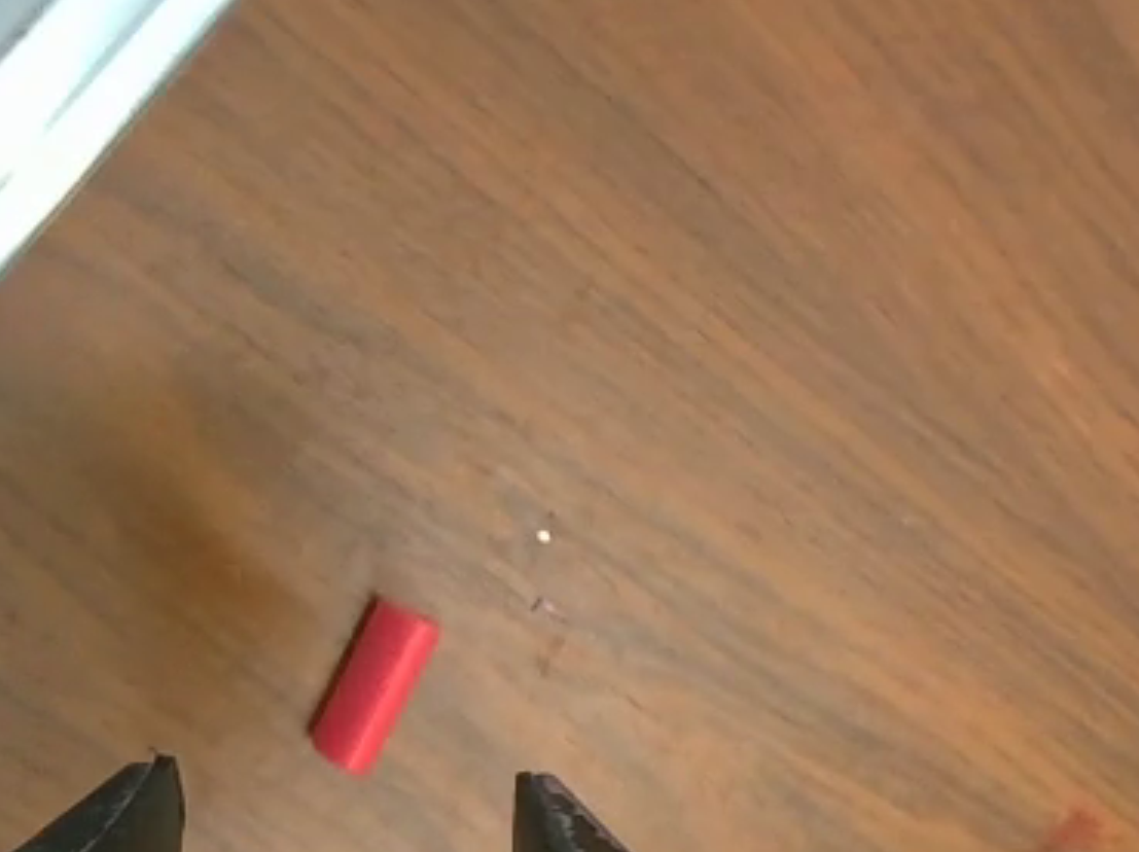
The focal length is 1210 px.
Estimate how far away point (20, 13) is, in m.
0.19
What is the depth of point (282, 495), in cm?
21.3
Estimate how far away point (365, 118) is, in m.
0.20
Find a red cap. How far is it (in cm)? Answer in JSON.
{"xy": [384, 659], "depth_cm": 21.4}
